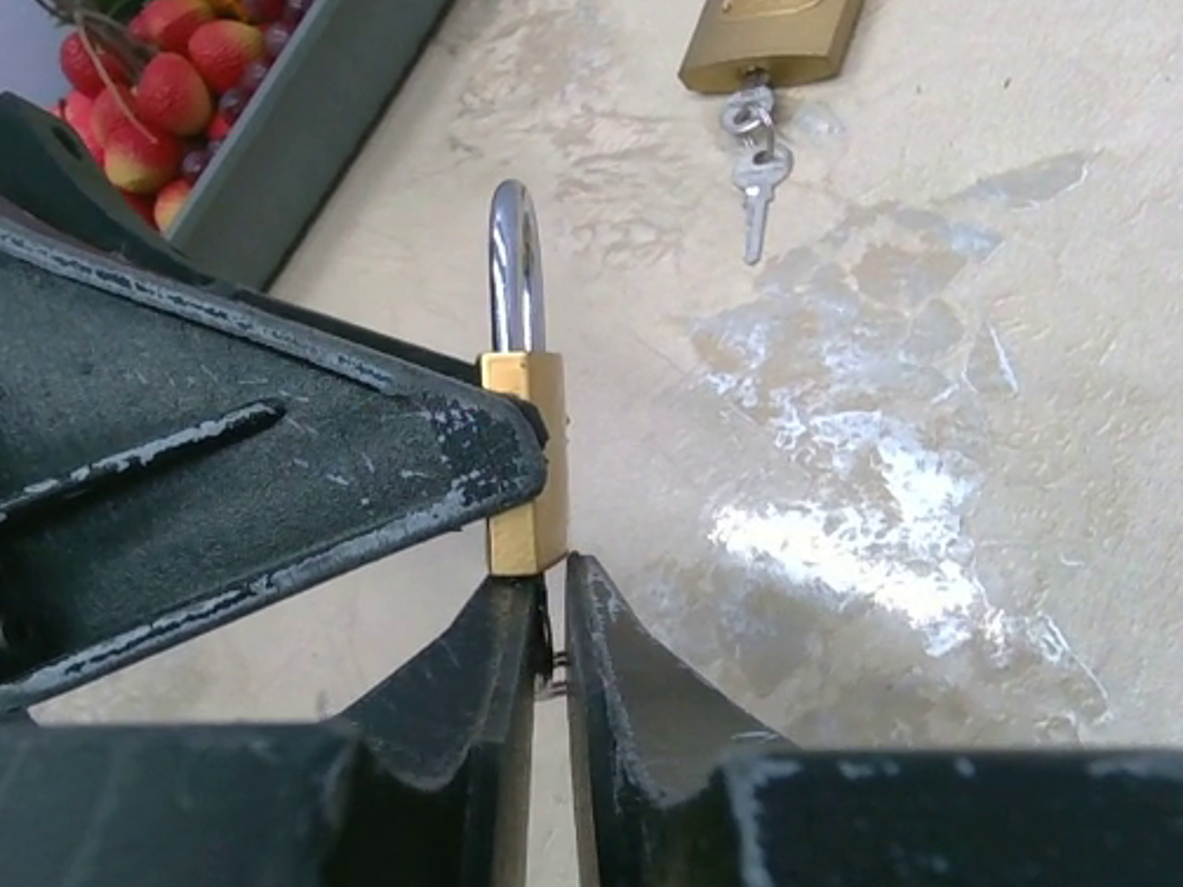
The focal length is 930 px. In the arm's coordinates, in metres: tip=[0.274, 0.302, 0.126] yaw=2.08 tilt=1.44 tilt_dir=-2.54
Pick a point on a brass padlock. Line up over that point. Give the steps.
Brass padlock: at (782, 12)
Going straight down, the gripper lands at: (548, 575)
Offset right in the picture ≈ 0.033 m
Offset up in the picture ≈ 0.222 m
Picture right, in the arm's axes = (cos(yaw), sin(yaw)) = (cos(2.08), sin(2.08)) = (-0.487, 0.873)
Picture up, in the arm's axes = (-sin(yaw), cos(yaw)) = (-0.873, -0.487)
Move = offset right × picture right + offset up × picture up = 0.033 × (-0.487, 0.873) + 0.222 × (-0.873, -0.487) = (-0.210, -0.079) m
Target = tip + move = (0.274, 0.302) + (-0.210, -0.079) = (0.064, 0.223) m
Distance to move = √((-0.210)² + (-0.079)²) = 0.224 m
Lined up before moving (within 0.02 m)? 0.224 ≥ 0.02, so no
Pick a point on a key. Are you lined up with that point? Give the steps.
Key: at (760, 172)
Going straight down, the gripper lands at: (548, 575)
Offset right in the picture ≈ 0.012 m
Offset up in the picture ≈ 0.174 m
Picture right, in the arm's axes = (cos(yaw), sin(yaw)) = (cos(2.08), sin(2.08)) = (-0.487, 0.873)
Picture up, in the arm's axes = (-sin(yaw), cos(yaw)) = (-0.873, -0.487)
Move = offset right × picture right + offset up × picture up = 0.012 × (-0.487, 0.873) + 0.174 × (-0.873, -0.487) = (-0.158, -0.074) m
Target = tip + move = (0.274, 0.302) + (-0.158, -0.074) = (0.116, 0.228) m
Distance to move = √((-0.158)² + (-0.074)²) = 0.174 m
Lined up (within 0.02 m)? 0.174 ≥ 0.02, so no
